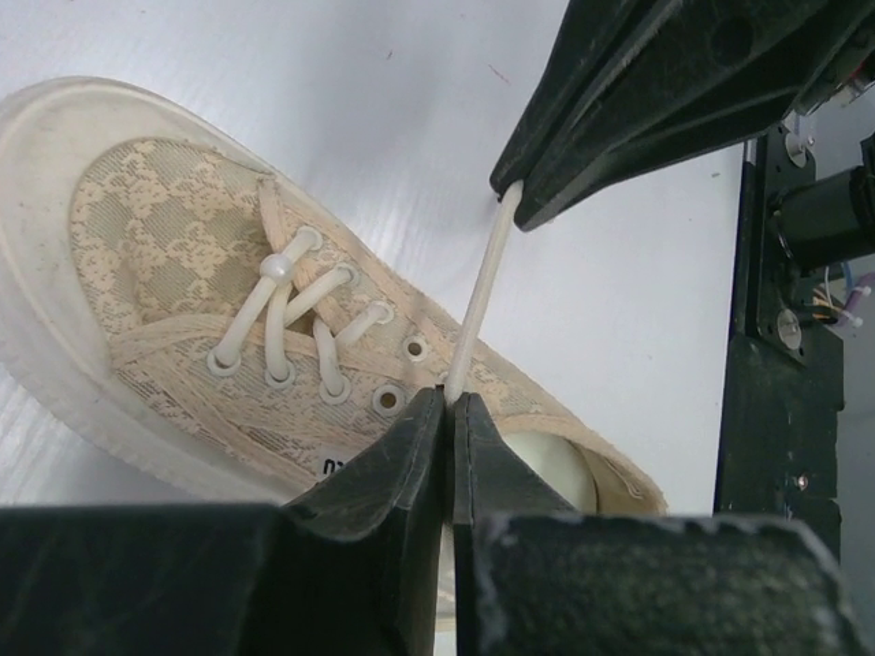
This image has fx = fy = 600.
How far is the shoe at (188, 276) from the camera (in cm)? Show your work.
Physical span ≈ 9.6 cm
Edges: (69, 423), (274, 171)
Span in pixels = √((274 - 69)² + (423 - 171)²) = 325 px
Distance = focal length × physical span / span in pixels = 600 × 9.6 / 325 = 17.7 cm
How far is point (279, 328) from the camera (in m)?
0.168
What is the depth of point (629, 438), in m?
0.318
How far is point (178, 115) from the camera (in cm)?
17.3
